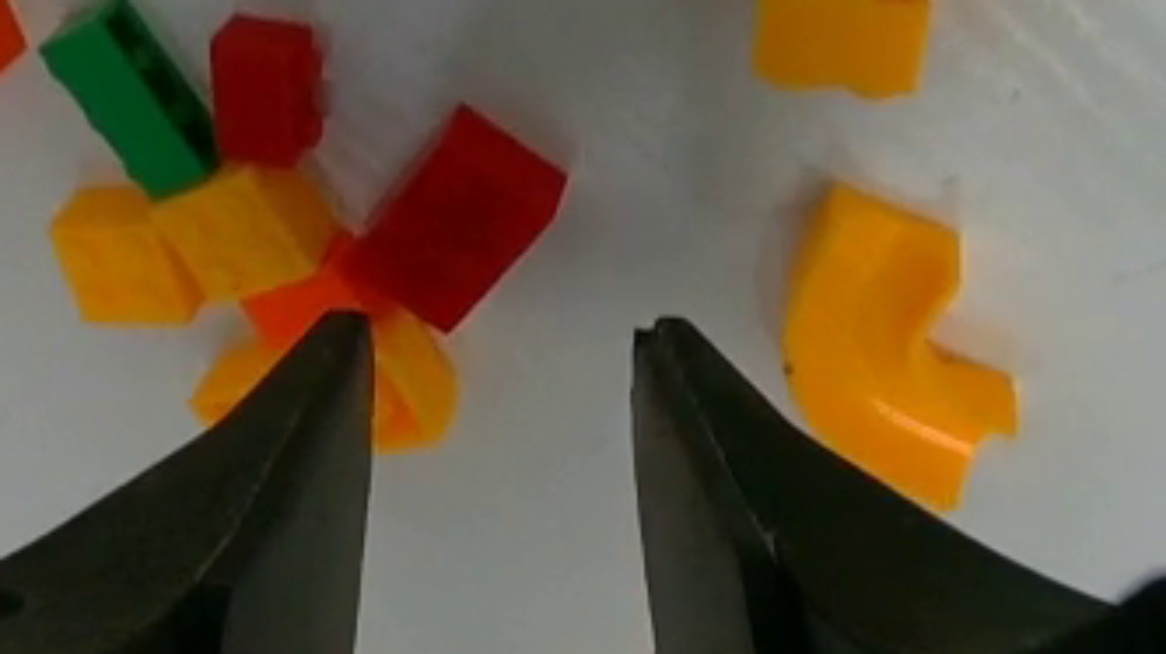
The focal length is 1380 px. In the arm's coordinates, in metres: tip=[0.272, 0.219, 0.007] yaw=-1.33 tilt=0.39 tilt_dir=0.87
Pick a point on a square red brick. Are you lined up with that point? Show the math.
Square red brick: pixel (463, 215)
Going straight down, the gripper lands at: (535, 243)
Offset right in the image: about -0.009 m
Offset up in the image: about 0.003 m
Image right, in the arm's axes = (cos(yaw), sin(yaw)) = (cos(-1.33), sin(-1.33)) = (0.238, -0.971)
Image up, in the arm's axes = (-sin(yaw), cos(yaw)) = (0.971, 0.238)
Move = offset right * image right + offset up * image up = -0.009 * (0.238, -0.971) + 0.003 * (0.971, 0.238) = (0.001, 0.009) m
New position = tip + move = (0.272, 0.219) + (0.001, 0.009) = (0.273, 0.228) m
Length of the move = sqrt(0.001^2 + 0.009^2) = 0.009 m
Lined up (within 0.02 m)? 0.009 < 0.02, so yes
